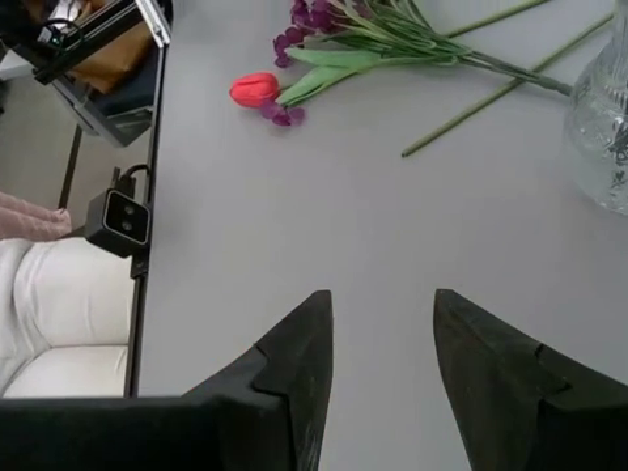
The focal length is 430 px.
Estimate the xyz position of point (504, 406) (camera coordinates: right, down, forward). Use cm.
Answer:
(3.1, 2.7, 6.5)

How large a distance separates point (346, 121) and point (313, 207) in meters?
0.082

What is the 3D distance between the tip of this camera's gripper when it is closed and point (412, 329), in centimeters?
15.1

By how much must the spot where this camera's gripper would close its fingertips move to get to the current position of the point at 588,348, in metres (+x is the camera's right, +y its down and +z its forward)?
(0.119, 0.036, 0.092)

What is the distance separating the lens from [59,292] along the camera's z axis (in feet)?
2.090

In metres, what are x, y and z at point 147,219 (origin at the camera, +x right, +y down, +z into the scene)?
(-0.157, -0.015, 0.410)

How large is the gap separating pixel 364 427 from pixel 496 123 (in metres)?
0.214

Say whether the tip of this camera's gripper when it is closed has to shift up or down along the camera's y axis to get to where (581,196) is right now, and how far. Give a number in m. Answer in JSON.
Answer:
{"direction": "up", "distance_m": 0.043}

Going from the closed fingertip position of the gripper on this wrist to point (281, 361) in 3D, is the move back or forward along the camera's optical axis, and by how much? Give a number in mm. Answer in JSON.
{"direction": "back", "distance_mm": 40}

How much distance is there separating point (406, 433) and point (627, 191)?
0.169 m

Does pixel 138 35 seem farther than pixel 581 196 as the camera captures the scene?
Yes

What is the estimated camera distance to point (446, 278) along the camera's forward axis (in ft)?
0.827

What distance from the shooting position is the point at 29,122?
11.056 feet

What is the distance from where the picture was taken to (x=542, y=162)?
0.830ft

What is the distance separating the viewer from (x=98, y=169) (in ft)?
8.347

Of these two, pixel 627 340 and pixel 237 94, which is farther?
pixel 237 94

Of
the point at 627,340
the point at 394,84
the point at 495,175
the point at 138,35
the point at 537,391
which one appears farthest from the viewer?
the point at 138,35

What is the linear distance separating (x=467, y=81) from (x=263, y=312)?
0.227 m

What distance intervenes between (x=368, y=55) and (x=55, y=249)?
60.6 cm

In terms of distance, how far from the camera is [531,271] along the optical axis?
0.229m

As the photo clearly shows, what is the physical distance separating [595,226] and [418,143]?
0.131 m

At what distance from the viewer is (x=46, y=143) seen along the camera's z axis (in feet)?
10.023

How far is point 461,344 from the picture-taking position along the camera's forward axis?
0.270 feet

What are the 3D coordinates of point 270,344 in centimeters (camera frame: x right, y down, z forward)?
(-0.7, 1.9, 7.4)

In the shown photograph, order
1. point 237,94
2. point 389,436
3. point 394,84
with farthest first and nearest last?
point 237,94 → point 394,84 → point 389,436

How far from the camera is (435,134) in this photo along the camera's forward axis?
301mm

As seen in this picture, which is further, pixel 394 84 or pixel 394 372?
pixel 394 84
